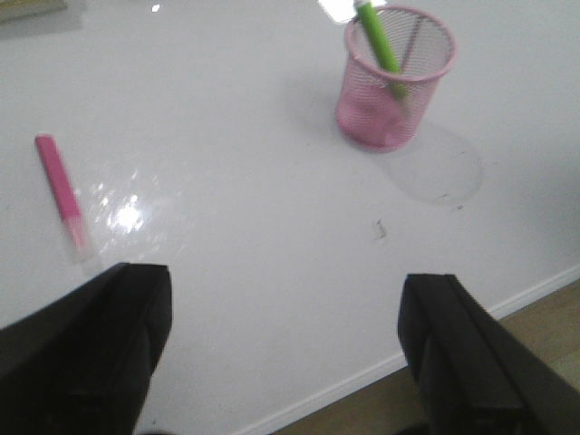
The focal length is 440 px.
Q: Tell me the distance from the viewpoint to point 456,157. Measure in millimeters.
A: Depth: 419 millimeters.
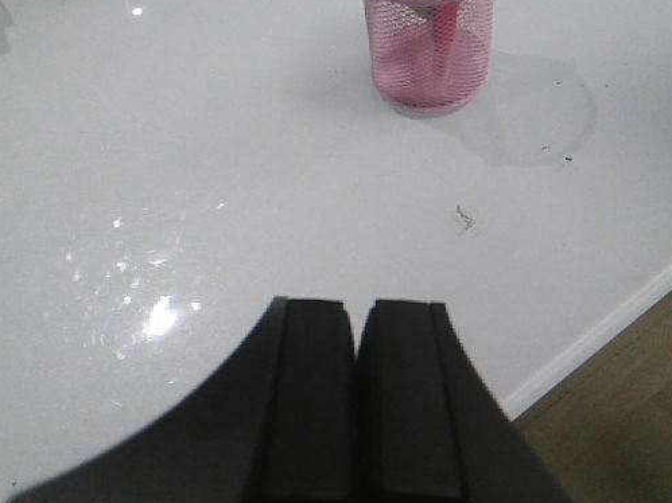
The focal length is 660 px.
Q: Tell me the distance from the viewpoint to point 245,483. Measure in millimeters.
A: Depth: 71 millimeters.
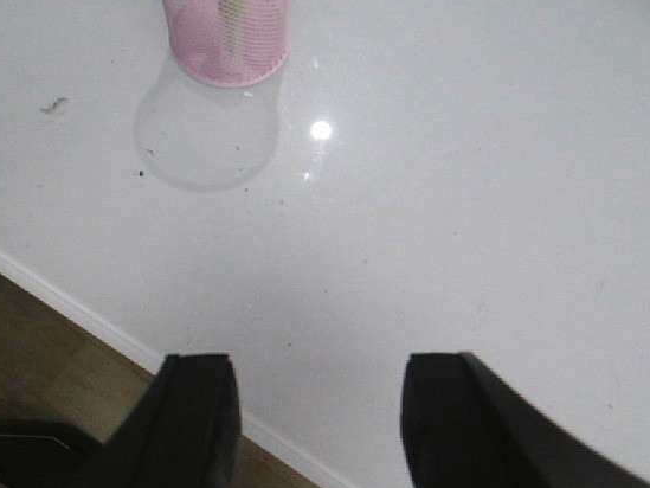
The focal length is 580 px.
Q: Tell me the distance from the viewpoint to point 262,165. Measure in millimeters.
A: Depth: 368 millimeters.
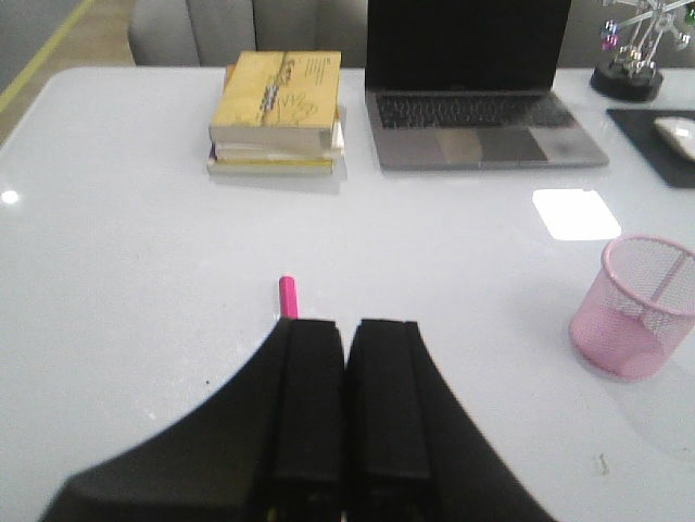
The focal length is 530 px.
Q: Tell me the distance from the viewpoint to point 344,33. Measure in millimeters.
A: Depth: 1085 millimeters.
